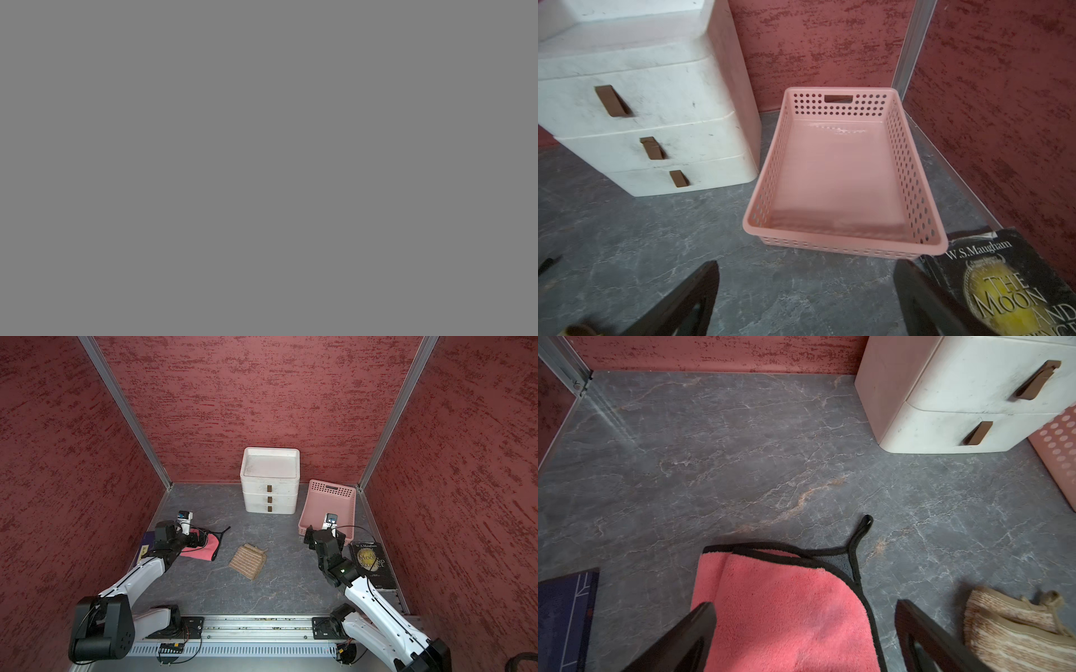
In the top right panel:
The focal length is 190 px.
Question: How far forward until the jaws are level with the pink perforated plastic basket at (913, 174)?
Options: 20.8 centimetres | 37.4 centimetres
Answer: 20.8 centimetres

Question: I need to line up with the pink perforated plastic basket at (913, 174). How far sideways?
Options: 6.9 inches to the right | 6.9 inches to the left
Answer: 6.9 inches to the right

